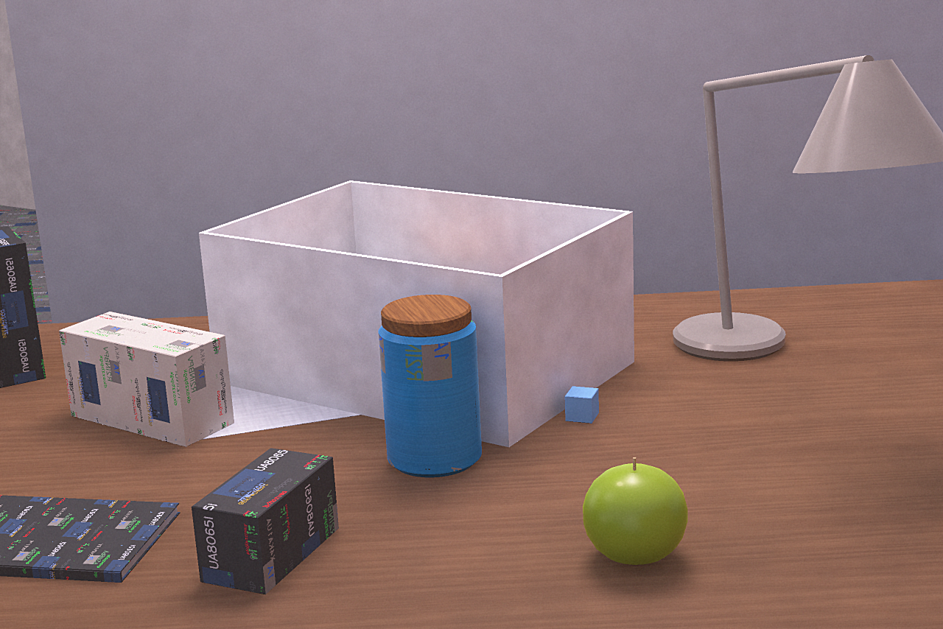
* **lens-to-surface at (116, 371) distance:** 1.41m
* **lens-to-block seen at (581, 404) distance:** 1.39m
* **lens-to-jar seen at (430, 385) distance:** 1.26m
* **lens-to-box seen at (265, 520) distance:** 1.09m
* **lens-to-surface at (400, 542) distance:** 1.17m
* **lens-to-surface at (17, 266) distance:** 1.54m
* **further back: the surface at (199, 320) or the surface at (821, 382):** The surface at (199, 320)
